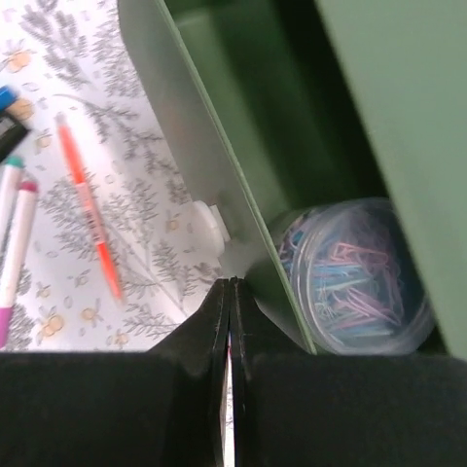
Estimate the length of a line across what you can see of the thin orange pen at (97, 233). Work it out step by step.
Real size ~ 15.4 cm
Endpoints: (58, 113), (119, 300)
Apparent size = sqrt((119 - 58)**2 + (300 - 113)**2) = 197 px
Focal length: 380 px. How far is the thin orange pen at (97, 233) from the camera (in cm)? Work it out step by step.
Distance = focal length * real size / apparent size = 380 * 15.4 / 197 = 29.7 cm
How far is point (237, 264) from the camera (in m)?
0.150
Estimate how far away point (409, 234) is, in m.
0.127
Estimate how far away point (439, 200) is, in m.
0.132
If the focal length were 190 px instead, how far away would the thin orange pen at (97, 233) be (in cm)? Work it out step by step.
Distance = focal length * real size / apparent size = 190 * 15.4 / 197 = 14.9 cm
